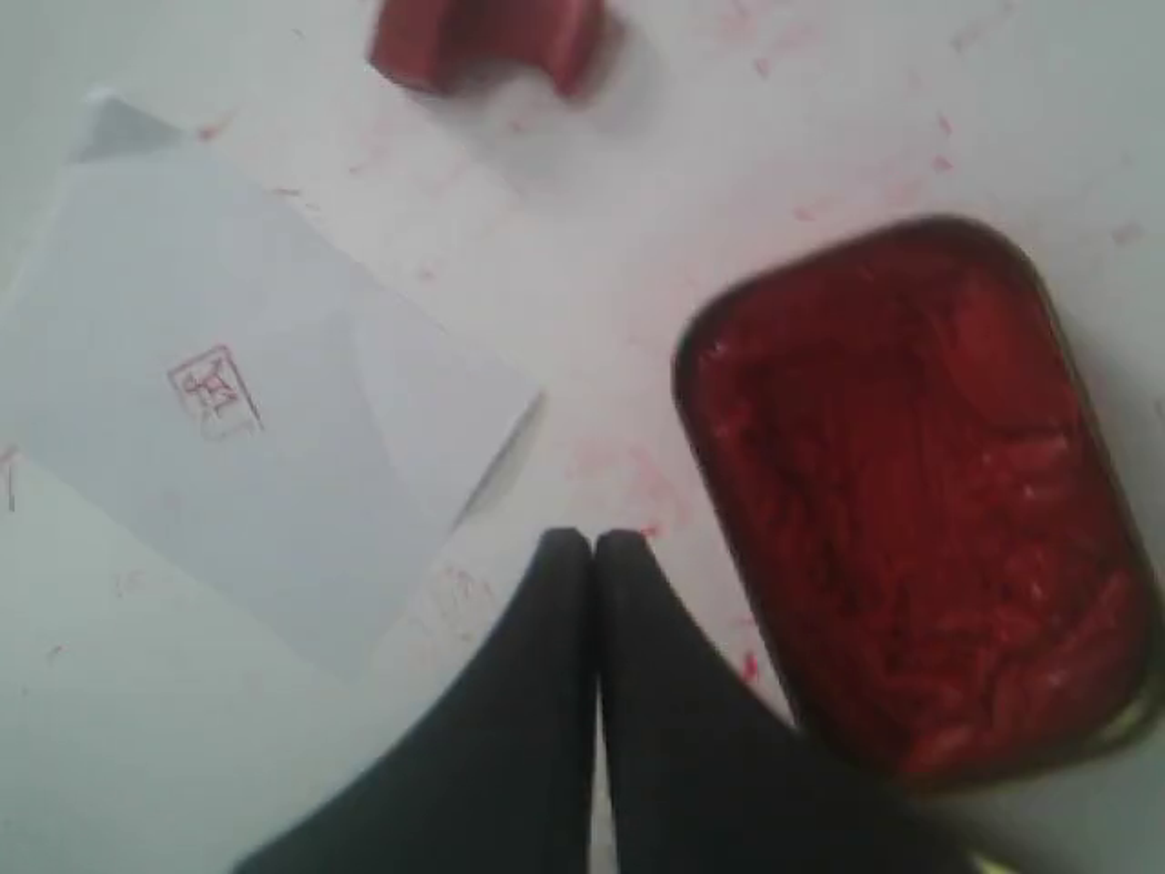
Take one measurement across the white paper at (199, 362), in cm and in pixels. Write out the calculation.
True size ≈ 14.3 cm
Opposite edges: (37, 249), (445, 534)
Apparent size = √((445 − 37)² + (534 − 249)²) = 498 px
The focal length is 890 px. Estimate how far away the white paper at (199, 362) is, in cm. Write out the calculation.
Depth = focal length × true size / apparent size = 890 × 14.3 / 498 = 25.6 cm
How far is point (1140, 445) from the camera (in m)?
0.21
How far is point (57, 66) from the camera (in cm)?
25.3
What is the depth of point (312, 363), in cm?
24.5
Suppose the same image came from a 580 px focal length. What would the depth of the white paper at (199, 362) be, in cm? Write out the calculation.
Depth = focal length × true size / apparent size = 580 × 14.3 / 498 = 16.7 cm
